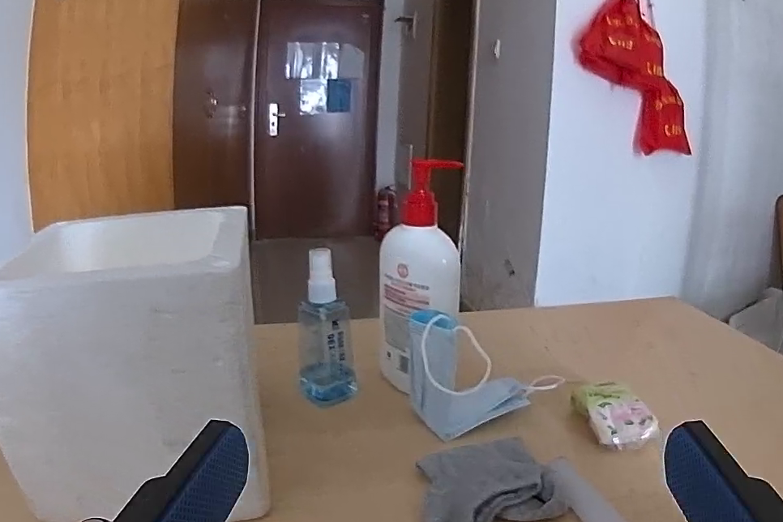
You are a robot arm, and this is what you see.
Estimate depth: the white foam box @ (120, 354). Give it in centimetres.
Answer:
20.4 cm
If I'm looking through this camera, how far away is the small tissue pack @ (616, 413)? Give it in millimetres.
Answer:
364 mm
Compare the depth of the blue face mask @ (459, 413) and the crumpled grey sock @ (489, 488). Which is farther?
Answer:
the blue face mask
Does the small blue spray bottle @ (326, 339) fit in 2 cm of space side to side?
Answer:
no
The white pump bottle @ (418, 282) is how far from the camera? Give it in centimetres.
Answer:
38.8 cm
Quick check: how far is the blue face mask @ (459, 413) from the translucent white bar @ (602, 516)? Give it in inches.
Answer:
5.7 in
